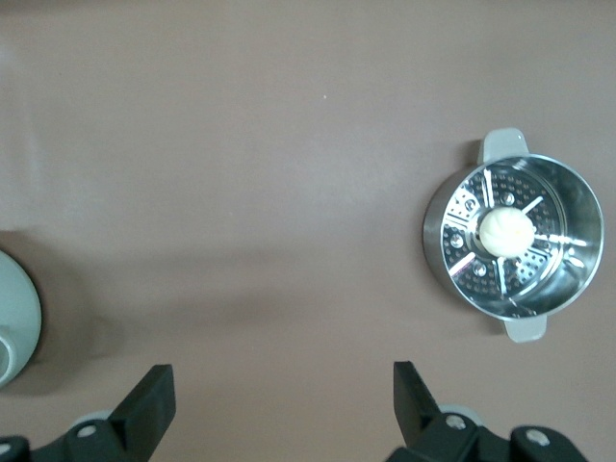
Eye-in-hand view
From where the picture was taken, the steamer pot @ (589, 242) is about 0.550 meters away.
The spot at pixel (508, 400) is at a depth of 0.622 meters.
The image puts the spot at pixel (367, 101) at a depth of 0.578 meters.
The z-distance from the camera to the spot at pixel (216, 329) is 0.599 meters.
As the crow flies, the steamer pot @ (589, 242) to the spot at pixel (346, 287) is 0.368 meters.
